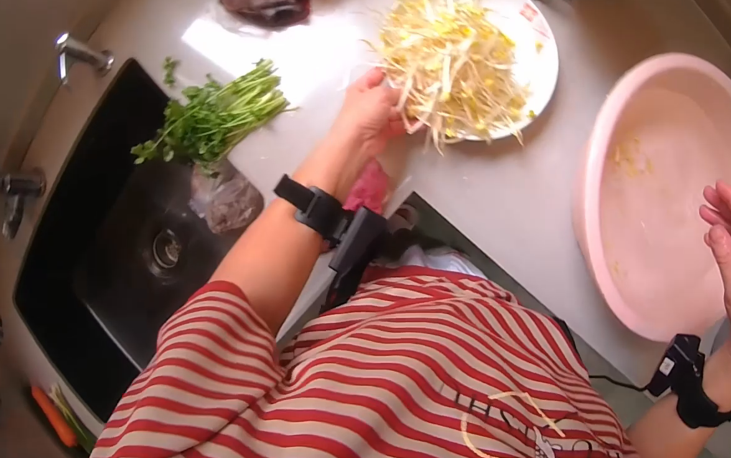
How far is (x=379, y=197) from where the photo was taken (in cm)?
46.4

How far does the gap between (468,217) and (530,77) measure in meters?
0.190

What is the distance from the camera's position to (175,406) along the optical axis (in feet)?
0.469

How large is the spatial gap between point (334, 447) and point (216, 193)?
0.576 metres

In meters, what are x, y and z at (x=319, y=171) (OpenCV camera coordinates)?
(-0.043, -0.052, 0.351)

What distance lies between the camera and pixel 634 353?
46.0cm

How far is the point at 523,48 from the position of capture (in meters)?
0.415

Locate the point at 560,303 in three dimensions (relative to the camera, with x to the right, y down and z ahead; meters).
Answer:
(0.256, 0.108, 0.461)

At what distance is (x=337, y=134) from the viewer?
1.169 feet

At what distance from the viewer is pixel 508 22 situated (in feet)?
1.362

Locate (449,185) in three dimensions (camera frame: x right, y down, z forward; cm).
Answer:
(10.3, -5.2, 46.0)

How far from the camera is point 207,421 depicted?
144mm

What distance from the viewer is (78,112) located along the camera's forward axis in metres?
0.500

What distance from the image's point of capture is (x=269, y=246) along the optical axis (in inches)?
12.53
